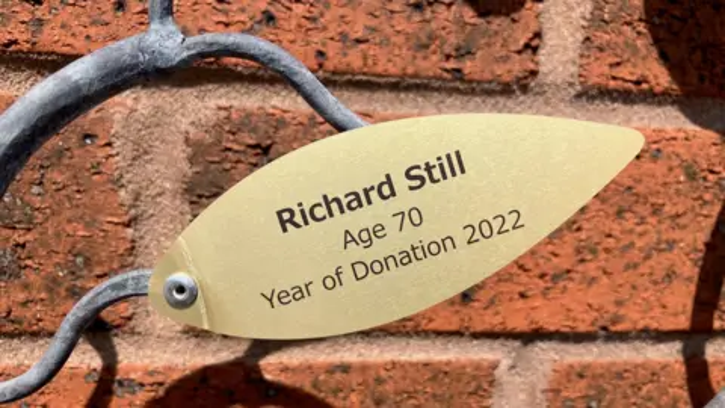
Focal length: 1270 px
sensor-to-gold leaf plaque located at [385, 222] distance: 32.9 centimetres.
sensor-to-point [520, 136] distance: 32.7 centimetres.
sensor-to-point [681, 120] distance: 45.8 centimetres.
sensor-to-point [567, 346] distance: 46.1 centimetres.
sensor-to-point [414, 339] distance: 44.9 centimetres.
